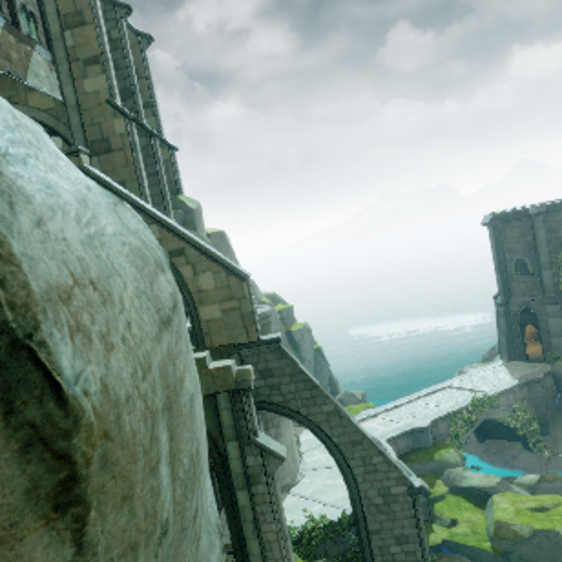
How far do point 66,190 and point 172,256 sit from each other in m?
18.9

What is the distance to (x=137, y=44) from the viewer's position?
106ft

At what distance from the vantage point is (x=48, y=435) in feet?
4.13

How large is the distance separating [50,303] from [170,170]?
32.6m

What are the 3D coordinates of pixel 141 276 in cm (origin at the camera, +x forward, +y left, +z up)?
(179, 45, 1)

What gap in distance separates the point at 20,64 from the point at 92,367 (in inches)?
1200

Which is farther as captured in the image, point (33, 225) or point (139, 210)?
point (139, 210)

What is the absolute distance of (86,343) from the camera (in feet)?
4.55

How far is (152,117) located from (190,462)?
33.0 m

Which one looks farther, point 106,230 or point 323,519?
point 323,519

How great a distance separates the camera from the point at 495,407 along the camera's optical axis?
1369 inches

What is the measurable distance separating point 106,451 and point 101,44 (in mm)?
25822

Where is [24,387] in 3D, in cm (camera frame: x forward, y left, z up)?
(124, 58, -24)

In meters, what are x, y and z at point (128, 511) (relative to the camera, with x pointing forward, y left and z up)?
(1.43, 0.39, -0.58)

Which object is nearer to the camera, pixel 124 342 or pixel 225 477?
pixel 124 342

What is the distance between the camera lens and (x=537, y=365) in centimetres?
3900

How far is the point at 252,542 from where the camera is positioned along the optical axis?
16843mm

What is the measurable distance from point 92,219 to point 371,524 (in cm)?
2136

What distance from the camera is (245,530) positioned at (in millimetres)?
16824

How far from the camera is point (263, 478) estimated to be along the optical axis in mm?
16761

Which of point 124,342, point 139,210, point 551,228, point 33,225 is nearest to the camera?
point 33,225

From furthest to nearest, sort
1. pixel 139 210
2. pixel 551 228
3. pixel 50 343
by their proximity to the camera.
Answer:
1. pixel 551 228
2. pixel 139 210
3. pixel 50 343

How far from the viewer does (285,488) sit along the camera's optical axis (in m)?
26.2
